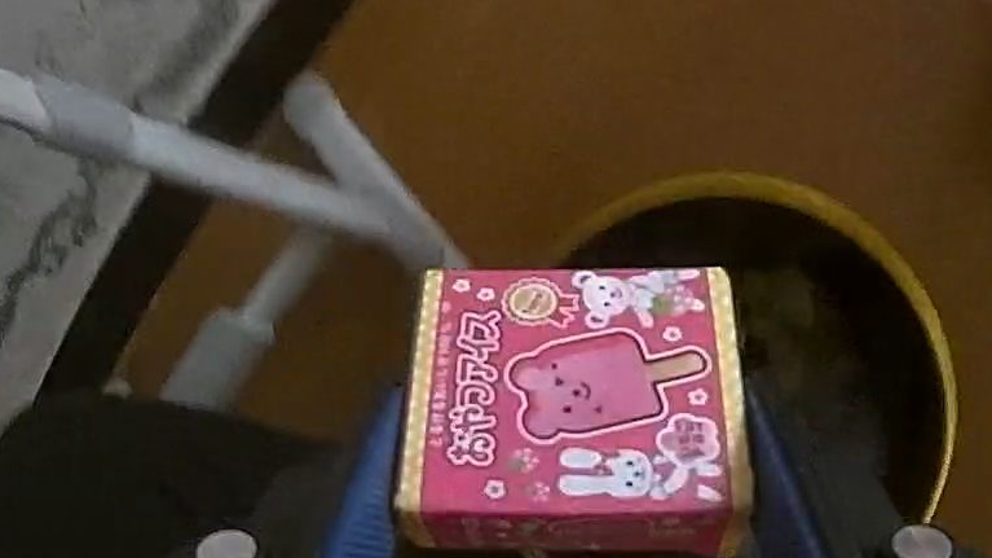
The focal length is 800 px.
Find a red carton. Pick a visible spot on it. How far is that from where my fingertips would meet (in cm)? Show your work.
Where the fingertips would meet: at (580, 422), depth ≈ 12.9 cm
Red carton: at (573, 405), depth ≈ 11.2 cm
Forward = object depth - fingertip depth = 11.2 - 12.9 = -1.7 cm
Right of the fingertips ≈ -0.1 cm
Down from the fingertips ≈ -0.7 cm
Distance = √(forward² + right² + down²) = √((-1.7)² + (-0.1)² + (-0.7)²) = 1.8 cm
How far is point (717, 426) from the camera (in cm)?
11.0
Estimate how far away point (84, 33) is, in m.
0.722
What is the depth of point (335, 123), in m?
0.850
